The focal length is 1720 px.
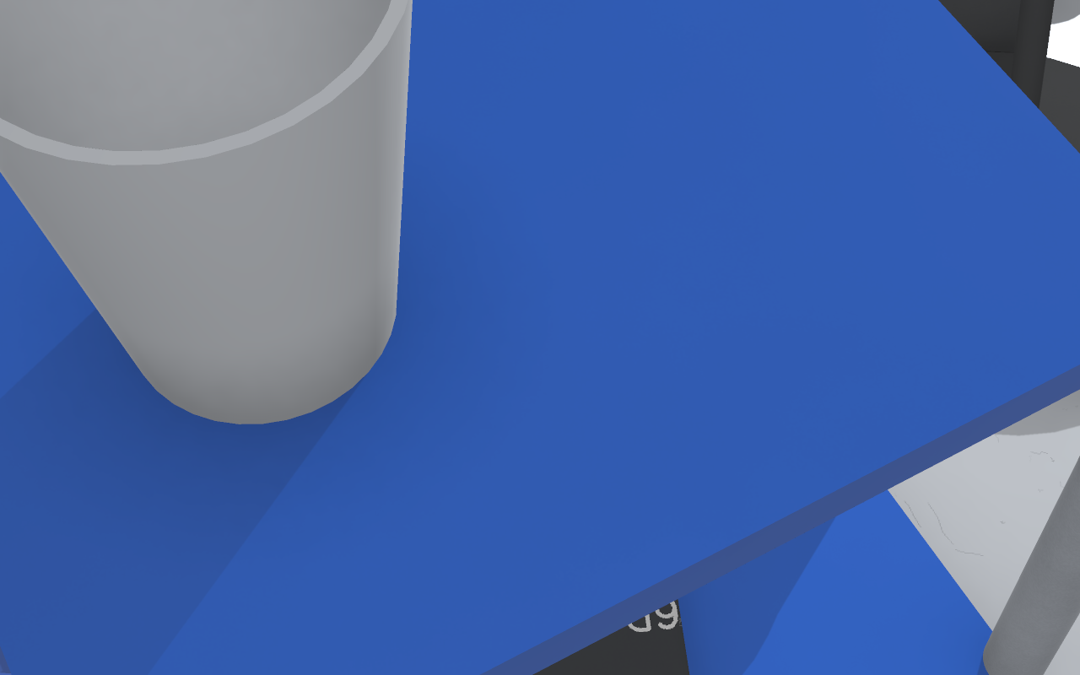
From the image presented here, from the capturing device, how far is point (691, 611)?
0.60 metres

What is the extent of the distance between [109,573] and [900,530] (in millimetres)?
330

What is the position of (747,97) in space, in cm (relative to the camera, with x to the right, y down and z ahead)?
(5.3, -6.1, 43.7)

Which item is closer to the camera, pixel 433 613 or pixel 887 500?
pixel 433 613

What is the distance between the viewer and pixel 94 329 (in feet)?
1.32

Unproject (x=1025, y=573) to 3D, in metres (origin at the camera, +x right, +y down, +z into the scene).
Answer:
(0.149, 0.073, 0.531)

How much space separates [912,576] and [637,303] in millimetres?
245

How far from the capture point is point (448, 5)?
1.498ft

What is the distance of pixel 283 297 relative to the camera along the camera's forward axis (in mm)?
340

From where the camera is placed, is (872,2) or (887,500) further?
(887,500)

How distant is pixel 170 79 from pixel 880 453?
0.18m

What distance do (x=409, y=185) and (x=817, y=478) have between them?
124mm

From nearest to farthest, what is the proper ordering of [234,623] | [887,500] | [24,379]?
1. [234,623]
2. [24,379]
3. [887,500]

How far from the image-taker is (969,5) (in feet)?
2.37

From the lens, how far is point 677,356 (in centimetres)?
39.6

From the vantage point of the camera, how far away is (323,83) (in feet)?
1.25

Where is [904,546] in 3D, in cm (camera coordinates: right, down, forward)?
(12.9, 7.4, 61.1)

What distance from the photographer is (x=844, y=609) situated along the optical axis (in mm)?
598

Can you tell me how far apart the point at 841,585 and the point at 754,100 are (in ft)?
0.75

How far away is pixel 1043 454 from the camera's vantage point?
2.119ft

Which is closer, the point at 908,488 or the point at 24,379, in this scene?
the point at 24,379

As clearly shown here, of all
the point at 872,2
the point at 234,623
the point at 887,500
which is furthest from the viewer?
the point at 887,500

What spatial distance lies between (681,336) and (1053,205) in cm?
9.8
